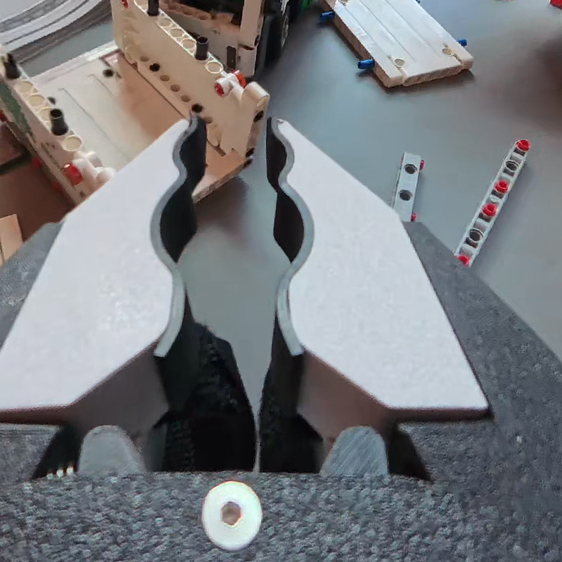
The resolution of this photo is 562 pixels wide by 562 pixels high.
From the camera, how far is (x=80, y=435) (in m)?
0.07

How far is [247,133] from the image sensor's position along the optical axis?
0.609 feet

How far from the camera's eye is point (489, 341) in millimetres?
79

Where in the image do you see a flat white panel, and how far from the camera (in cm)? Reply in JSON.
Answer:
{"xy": [400, 31], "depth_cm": 26.8}

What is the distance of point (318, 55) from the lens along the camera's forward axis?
26.2 centimetres

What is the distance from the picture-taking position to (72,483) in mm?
56

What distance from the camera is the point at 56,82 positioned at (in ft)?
0.68

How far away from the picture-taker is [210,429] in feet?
0.56
